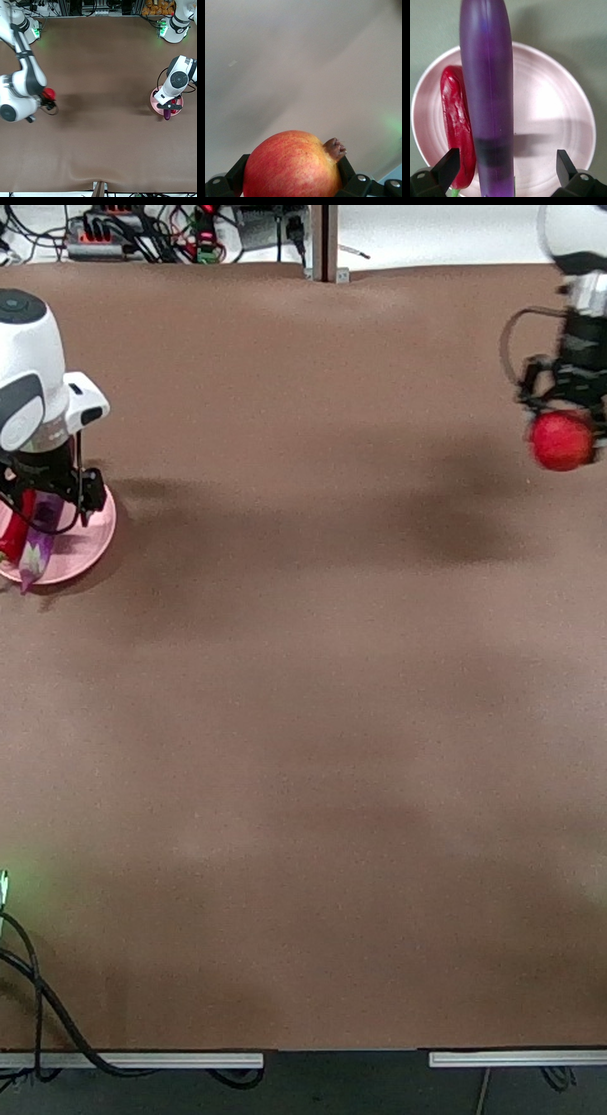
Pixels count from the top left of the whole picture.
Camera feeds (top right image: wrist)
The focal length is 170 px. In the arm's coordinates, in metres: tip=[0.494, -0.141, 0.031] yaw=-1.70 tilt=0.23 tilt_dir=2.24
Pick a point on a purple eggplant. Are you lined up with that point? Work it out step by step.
Purple eggplant: at (488, 99)
Where the gripper would land: (508, 159)
Gap right in the image ~ -0.007 m
Gap up in the image ~ 0.069 m
Image right, in the arm's axes = (cos(yaw), sin(yaw)) = (cos(-1.70), sin(-1.70)) = (-0.129, -0.992)
Image up, in the arm's axes = (-sin(yaw), cos(yaw)) = (0.992, -0.129)
Move = gap right * image right + gap up * image up = -0.007 * (-0.129, -0.992) + 0.069 * (0.992, -0.129) = (0.069, -0.002) m
Goal = tip + move = (0.494, -0.141) + (0.069, -0.002) = (0.563, -0.143) m
Distance to move = sqrt(0.069**2 + (-0.002)**2) = 0.069 m
Lined up (within 0.02 m)? 0.069 >= 0.02, so no
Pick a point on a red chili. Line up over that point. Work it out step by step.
Red chili: at (457, 125)
Where the gripper would land: (508, 159)
Gap right in the image ~ -0.051 m
Gap up in the image ~ 0.034 m
Image right, in the arm's axes = (cos(yaw), sin(yaw)) = (cos(-1.70), sin(-1.70)) = (-0.129, -0.992)
Image up, in the arm's axes = (-sin(yaw), cos(yaw)) = (0.992, -0.129)
Move = gap right * image right + gap up * image up = -0.051 * (-0.129, -0.992) + 0.034 * (0.992, -0.129) = (0.040, 0.046) m
Goal = tip + move = (0.494, -0.141) + (0.040, 0.046) = (0.534, -0.095) m
Distance to move = sqrt(0.040**2 + 0.046**2) = 0.061 m
Lined up before the move (within 0.02 m)? 0.061 >= 0.02, so no
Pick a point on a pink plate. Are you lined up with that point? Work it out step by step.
Pink plate: at (551, 111)
Where the gripper would land: (508, 159)
Gap right in the image ~ 0.042 m
Gap up in the image ~ 0.041 m
Image right, in the arm's axes = (cos(yaw), sin(yaw)) = (cos(-1.70), sin(-1.70)) = (-0.129, -0.992)
Image up, in the arm's axes = (-sin(yaw), cos(yaw)) = (0.992, -0.129)
Move = gap right * image right + gap up * image up = 0.042 * (-0.129, -0.992) + 0.041 * (0.992, -0.129) = (0.035, -0.047) m
Goal = tip + move = (0.494, -0.141) + (0.035, -0.047) = (0.529, -0.188) m
Distance to move = sqrt(0.035**2 + (-0.047)**2) = 0.059 m
Lined up (within 0.02 m)? 0.059 >= 0.02, so no
